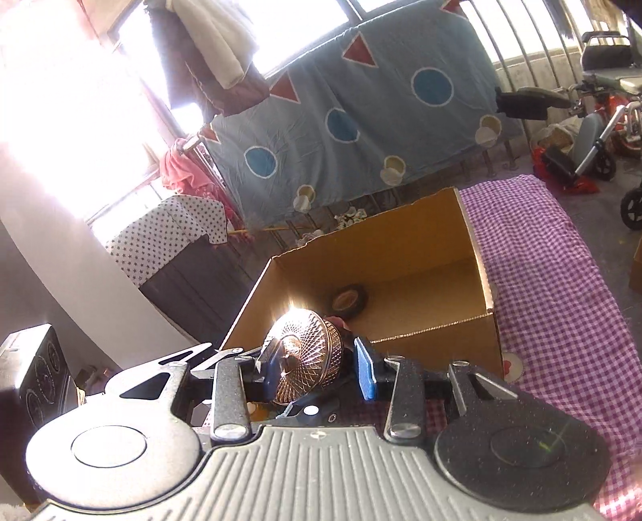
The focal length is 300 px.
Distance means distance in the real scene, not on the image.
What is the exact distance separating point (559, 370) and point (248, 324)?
355 millimetres

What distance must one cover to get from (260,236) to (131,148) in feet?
3.79

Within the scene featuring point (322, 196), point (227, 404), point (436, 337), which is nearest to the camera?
point (227, 404)

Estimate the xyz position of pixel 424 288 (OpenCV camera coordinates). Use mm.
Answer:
(140, 19, 381)

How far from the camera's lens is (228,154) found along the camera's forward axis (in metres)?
1.61

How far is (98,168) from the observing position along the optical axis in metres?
1.45

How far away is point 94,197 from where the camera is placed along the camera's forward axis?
1.40 m

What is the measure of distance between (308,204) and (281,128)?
0.46 m

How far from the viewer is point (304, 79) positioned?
1256mm

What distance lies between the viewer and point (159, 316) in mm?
992

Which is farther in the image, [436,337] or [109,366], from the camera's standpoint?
[109,366]

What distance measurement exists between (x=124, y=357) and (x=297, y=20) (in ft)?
5.89

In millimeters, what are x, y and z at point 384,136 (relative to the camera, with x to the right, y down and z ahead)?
(326, -675, 1349)

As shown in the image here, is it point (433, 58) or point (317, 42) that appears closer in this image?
point (433, 58)

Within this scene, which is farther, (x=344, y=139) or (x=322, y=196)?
(x=322, y=196)

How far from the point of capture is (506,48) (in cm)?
89.2

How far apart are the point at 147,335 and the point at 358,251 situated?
2.851 feet

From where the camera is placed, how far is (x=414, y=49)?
1.03 metres

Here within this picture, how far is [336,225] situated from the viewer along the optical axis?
171.5cm

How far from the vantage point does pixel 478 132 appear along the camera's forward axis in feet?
3.90

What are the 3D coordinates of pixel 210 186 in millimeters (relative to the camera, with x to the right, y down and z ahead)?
(-696, -559, 1787)

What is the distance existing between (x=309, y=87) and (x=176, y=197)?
0.83 m

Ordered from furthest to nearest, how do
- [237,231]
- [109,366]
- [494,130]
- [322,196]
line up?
[237,231]
[322,196]
[494,130]
[109,366]
